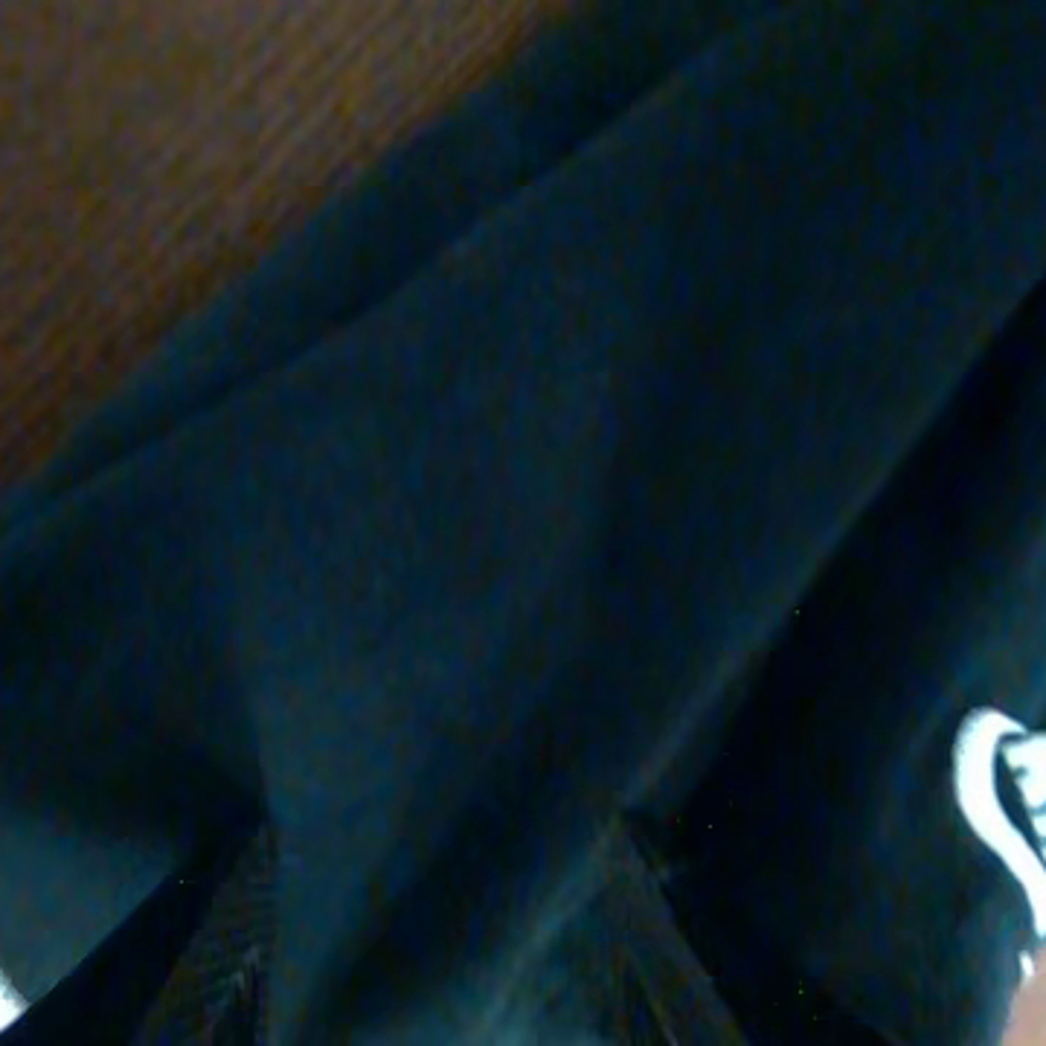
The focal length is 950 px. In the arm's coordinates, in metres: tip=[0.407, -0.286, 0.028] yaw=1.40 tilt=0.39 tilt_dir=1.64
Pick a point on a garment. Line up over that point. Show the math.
Garment: pixel (739, 480)
Where the gripper would land: (398, 785)
Offset right in the image: about 0.045 m
Offset up in the image: about 0.029 m
Image right, in the arm's axes = (cos(yaw), sin(yaw)) = (cos(1.40), sin(1.40)) = (0.170, 0.985)
Image up, in the arm's axes = (-sin(yaw), cos(yaw)) = (-0.985, 0.170)
Move = offset right * image right + offset up * image up = 0.045 * (0.170, 0.985) + 0.029 * (-0.985, 0.170) = (-0.021, 0.049) m
New position = tip + move = (0.407, -0.286) + (-0.021, 0.049) = (0.386, -0.237) m
Length of the move = sqrt((-0.021)^2 + 0.049^2) = 0.053 m
Lined up already (within 0.02 m)? 0.053 >= 0.02, so no
